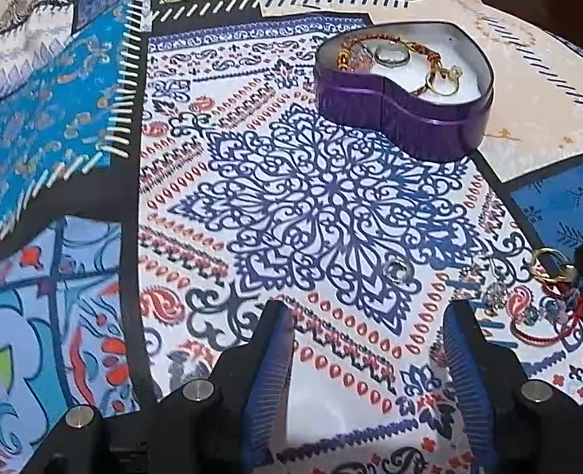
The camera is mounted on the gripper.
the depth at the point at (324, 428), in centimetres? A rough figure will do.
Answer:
Around 11 cm.
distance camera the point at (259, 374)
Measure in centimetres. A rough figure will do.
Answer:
I'd say 9 cm.
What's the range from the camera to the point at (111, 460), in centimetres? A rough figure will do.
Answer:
Looks like 7 cm.
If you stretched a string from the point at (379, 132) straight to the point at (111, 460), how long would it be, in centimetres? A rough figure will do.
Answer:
It's about 20 cm.
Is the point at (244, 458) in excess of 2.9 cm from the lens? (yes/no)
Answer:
Yes
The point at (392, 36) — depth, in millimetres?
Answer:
Its depth is about 228 mm.
